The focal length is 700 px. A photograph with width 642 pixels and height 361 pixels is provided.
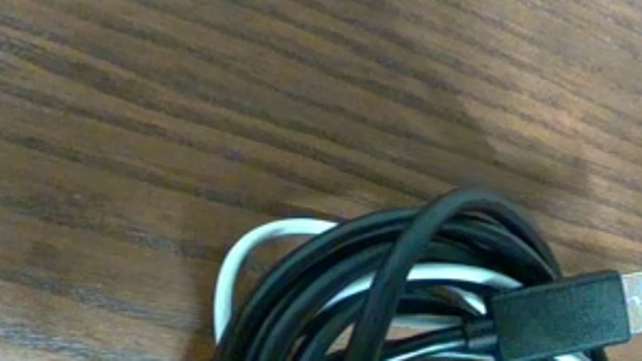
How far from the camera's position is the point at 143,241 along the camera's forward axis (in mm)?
143

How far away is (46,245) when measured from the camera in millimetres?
137

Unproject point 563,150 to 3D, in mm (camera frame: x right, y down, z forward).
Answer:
(64, -8, 179)

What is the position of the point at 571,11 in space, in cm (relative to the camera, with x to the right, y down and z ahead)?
(6.6, -4.4, 18.0)

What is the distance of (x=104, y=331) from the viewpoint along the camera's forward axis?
14.0 centimetres

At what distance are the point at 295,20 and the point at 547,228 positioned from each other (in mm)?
82

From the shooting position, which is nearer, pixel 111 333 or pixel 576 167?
pixel 111 333

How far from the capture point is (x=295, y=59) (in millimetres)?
154

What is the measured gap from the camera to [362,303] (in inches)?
5.41

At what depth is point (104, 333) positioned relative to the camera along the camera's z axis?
0.14m

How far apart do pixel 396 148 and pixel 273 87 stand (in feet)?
0.10

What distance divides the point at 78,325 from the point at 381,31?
0.09 meters

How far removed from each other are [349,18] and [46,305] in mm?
85

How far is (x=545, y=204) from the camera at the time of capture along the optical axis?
177 mm

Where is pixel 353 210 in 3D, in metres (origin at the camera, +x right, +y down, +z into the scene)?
(0.008, 0.007, 0.158)

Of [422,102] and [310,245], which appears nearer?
[310,245]

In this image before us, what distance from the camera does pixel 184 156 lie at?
0.479 ft

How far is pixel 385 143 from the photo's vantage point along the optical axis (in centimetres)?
16.1

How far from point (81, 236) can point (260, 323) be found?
0.04 meters

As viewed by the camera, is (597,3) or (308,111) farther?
(597,3)

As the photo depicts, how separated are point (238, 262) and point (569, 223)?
88 millimetres
